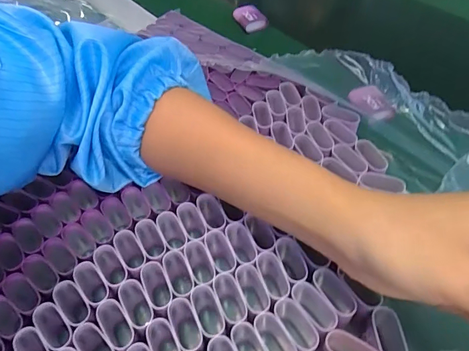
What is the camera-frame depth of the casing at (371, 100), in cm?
41.3
